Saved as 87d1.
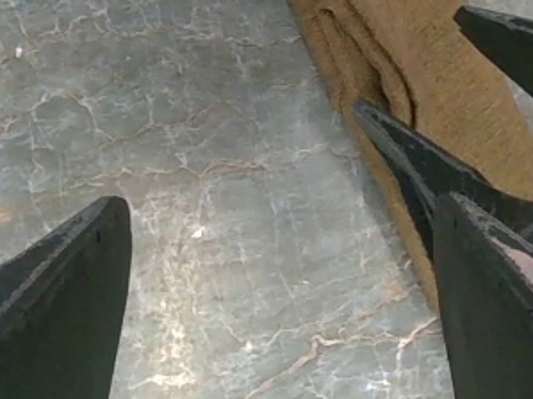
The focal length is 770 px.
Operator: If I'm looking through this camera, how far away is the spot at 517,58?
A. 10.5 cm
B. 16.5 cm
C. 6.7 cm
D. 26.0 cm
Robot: D
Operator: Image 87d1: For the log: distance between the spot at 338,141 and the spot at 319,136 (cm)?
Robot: 1.0 cm
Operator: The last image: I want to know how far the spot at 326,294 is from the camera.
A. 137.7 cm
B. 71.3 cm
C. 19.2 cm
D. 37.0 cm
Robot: D
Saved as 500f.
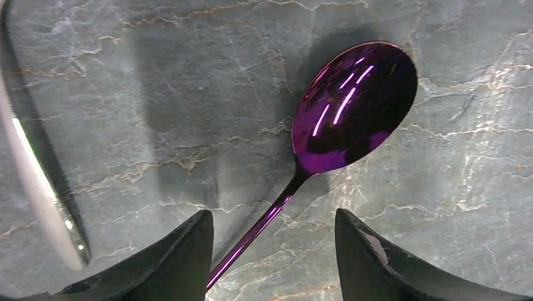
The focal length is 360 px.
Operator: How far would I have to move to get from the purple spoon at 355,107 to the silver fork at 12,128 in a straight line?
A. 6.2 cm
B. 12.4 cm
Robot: B
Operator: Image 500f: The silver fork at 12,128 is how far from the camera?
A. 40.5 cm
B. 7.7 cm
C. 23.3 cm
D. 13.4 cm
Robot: D
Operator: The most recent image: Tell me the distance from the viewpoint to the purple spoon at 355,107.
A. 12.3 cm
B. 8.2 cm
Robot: A
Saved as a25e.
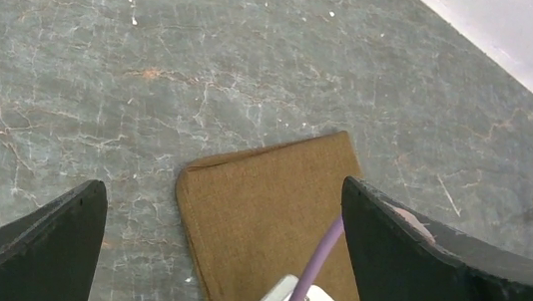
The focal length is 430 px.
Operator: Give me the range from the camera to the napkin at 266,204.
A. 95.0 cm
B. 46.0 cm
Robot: B
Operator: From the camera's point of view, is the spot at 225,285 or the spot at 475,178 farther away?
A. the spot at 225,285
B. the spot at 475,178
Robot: B
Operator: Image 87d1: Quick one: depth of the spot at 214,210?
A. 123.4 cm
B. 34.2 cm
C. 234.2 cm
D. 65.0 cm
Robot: B
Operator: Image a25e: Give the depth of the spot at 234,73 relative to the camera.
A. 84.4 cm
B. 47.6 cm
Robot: B
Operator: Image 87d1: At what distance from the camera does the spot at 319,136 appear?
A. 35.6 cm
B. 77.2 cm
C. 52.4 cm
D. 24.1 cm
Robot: A
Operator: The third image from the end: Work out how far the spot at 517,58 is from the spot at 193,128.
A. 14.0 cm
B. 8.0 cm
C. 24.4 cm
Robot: A
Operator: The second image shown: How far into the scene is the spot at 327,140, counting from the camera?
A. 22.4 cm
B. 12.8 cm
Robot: B
